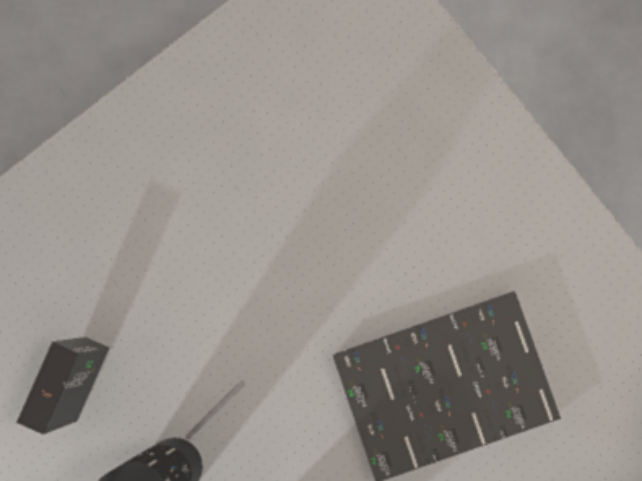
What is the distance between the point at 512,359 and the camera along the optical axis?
78.5cm

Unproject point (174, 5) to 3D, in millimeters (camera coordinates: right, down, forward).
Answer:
(-271, -439, 1513)

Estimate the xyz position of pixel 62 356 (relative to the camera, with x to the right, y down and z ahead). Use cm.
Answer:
(-24.5, 11.1, 78.8)

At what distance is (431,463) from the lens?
79.0 centimetres

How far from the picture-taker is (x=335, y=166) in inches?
33.14

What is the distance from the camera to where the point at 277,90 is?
2.805 feet

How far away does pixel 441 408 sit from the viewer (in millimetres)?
792

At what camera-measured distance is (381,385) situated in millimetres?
801

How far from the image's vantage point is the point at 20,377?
2.864ft

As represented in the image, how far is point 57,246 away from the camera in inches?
34.50
